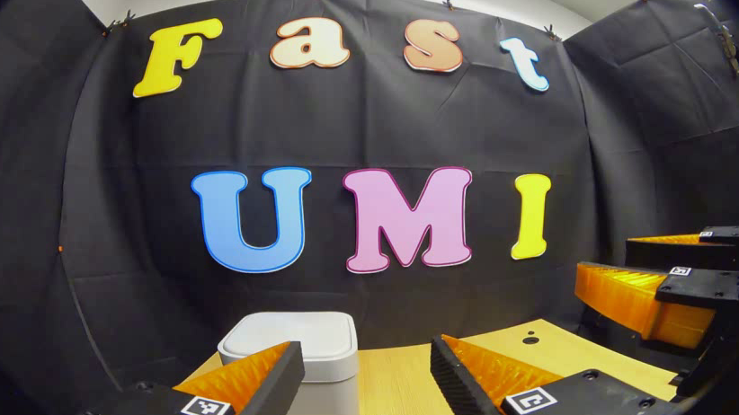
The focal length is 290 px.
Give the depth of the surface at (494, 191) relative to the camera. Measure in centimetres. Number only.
79.0
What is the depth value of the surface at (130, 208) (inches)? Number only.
26.7
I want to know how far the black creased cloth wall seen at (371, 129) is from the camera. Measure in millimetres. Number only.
756
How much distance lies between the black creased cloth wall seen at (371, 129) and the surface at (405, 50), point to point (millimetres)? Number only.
334
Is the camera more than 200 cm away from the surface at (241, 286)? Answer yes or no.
no
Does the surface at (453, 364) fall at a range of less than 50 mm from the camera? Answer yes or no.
no
